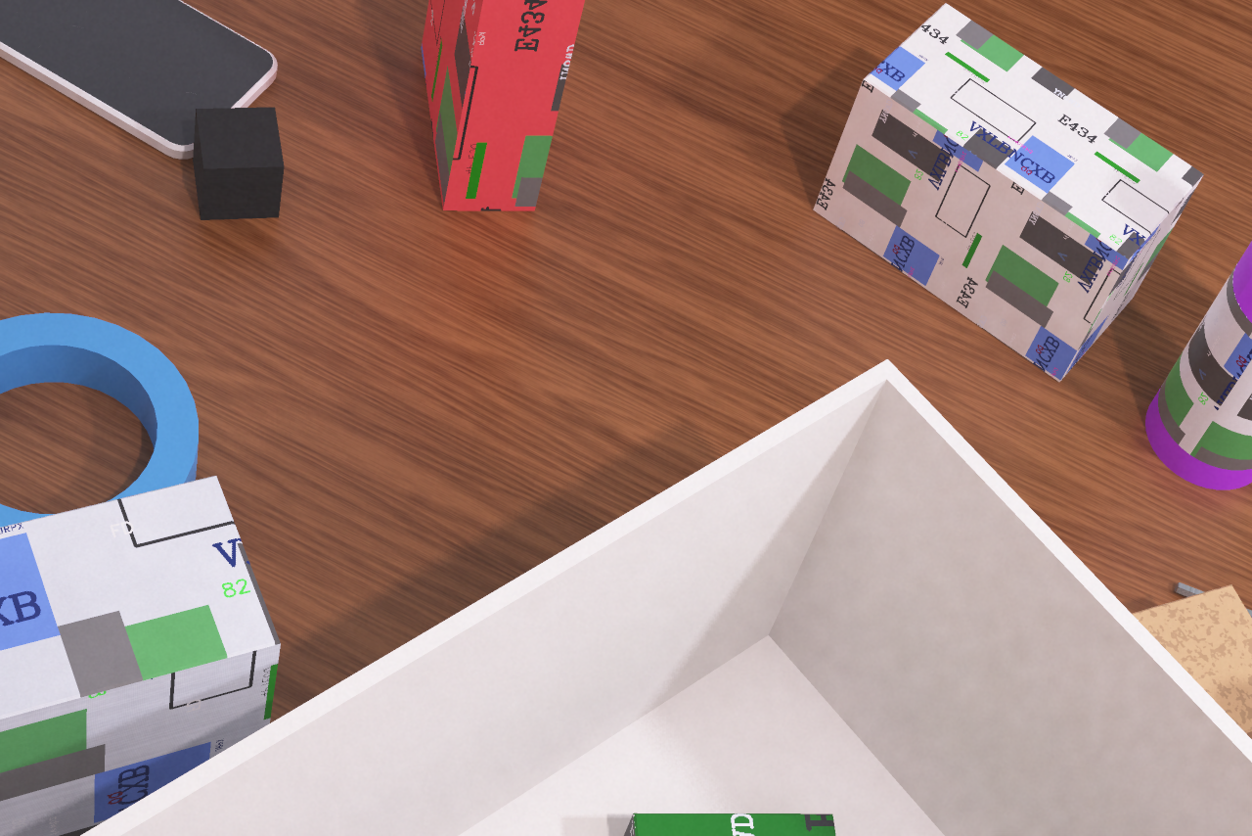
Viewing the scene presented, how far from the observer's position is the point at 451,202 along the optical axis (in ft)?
3.297

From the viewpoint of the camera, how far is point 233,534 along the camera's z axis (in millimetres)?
717

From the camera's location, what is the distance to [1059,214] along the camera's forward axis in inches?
37.74

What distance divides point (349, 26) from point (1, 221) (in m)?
0.187

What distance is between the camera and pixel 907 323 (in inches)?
40.21

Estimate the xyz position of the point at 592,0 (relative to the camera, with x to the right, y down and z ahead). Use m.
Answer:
(-0.015, -0.191, 1.098)

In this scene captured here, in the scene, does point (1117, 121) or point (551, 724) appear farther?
point (1117, 121)

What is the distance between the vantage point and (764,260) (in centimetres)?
102.7

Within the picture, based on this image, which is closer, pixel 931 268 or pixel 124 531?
pixel 124 531

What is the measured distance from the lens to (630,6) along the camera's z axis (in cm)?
110.1

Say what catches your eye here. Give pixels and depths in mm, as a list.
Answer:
- block [238,162]: 962 mm

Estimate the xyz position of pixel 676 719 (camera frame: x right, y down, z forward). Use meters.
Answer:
(0.019, 0.112, 0.885)

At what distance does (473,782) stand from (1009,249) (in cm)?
33.6

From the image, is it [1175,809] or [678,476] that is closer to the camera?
[1175,809]

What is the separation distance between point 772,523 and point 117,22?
0.398 meters

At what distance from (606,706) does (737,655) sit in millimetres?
79

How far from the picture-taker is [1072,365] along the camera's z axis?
101.8cm

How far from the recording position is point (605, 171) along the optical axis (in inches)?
40.92
